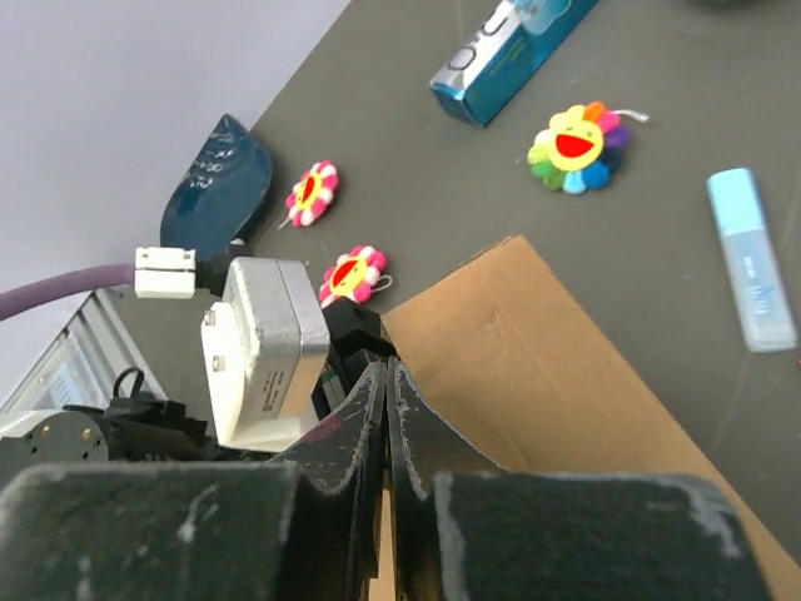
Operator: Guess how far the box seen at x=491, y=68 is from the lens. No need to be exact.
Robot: approximately 41 centimeters
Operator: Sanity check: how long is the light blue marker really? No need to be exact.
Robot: approximately 11 centimeters
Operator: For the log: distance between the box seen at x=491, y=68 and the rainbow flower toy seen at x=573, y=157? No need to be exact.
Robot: approximately 11 centimeters
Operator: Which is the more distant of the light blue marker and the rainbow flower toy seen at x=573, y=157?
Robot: the rainbow flower toy
